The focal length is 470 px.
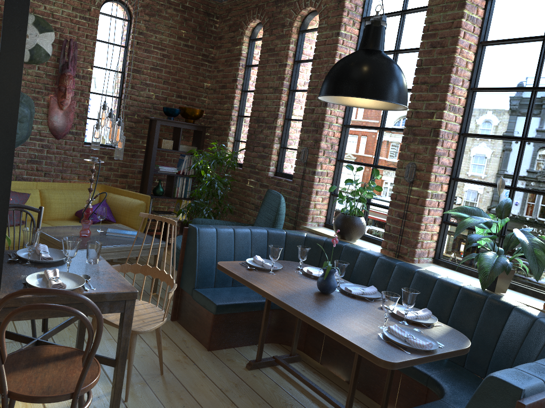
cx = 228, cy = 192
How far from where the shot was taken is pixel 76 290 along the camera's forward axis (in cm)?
220

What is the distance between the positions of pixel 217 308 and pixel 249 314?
1.08 ft

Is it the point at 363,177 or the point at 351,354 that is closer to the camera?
the point at 351,354

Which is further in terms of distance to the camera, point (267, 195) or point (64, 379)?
point (267, 195)

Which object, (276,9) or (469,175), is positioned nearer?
(469,175)

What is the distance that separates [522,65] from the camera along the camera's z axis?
326 centimetres

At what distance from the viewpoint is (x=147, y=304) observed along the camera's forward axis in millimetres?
2939

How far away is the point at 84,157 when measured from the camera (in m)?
5.63

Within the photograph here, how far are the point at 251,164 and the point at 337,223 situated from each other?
155cm

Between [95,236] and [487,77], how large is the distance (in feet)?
11.2

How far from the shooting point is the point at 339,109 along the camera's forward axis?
4.52 m

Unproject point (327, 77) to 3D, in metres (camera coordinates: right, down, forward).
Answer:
(0.58, -0.67, 2.74)

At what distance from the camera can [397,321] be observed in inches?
104

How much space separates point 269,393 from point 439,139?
7.07 feet

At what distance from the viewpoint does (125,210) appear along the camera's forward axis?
5386 mm

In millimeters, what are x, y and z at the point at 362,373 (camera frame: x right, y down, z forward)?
(902, 1220, 3141)

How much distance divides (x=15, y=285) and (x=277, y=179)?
3.23 m

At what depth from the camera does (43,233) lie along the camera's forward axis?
405 centimetres

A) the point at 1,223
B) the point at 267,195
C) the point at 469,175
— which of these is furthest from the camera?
the point at 267,195

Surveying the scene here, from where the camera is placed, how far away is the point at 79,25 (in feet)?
17.5

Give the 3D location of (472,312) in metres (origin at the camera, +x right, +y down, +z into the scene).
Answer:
(1.54, 0.76, 2.94)

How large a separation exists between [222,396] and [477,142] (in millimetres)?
2563

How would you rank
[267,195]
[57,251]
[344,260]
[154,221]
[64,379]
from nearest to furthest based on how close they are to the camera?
1. [64,379]
2. [57,251]
3. [344,260]
4. [267,195]
5. [154,221]
